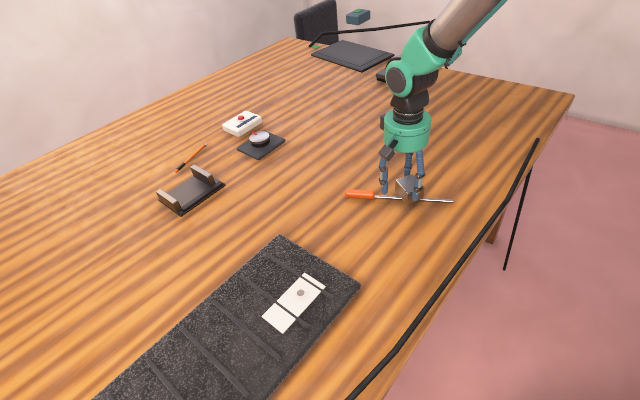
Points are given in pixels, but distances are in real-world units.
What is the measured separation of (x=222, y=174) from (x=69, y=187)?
0.495 metres

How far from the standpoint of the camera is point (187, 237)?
92.2 centimetres

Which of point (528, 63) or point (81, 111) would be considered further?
point (528, 63)

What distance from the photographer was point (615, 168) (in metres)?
2.015

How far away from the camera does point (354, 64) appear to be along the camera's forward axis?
156.7 centimetres

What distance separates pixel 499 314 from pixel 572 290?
34.2cm

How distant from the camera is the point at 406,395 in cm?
127.5

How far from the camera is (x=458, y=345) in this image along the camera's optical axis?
4.545 feet

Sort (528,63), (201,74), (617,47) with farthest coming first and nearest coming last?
(201,74) > (528,63) > (617,47)

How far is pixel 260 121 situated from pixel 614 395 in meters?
1.534

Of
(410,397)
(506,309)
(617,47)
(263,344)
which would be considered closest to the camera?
(263,344)

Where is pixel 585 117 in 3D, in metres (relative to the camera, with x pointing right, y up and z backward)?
(1.759, 0.547, -2.379)

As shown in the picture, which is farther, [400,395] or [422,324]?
[400,395]

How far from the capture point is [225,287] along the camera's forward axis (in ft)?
2.545

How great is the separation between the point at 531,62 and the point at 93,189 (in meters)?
2.629

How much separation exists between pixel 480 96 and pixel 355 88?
46.5 centimetres

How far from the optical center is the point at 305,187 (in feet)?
3.348

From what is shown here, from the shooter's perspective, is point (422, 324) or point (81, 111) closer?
point (422, 324)

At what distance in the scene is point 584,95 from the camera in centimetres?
231.1

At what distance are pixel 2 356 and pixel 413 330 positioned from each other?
2.706ft

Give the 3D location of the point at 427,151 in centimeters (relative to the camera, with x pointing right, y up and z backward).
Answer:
(32.5, 14.7, -108.6)

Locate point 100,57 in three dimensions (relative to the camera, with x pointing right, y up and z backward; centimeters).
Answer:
(-134.7, 87.5, -220.4)

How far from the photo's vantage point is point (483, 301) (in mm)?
1508
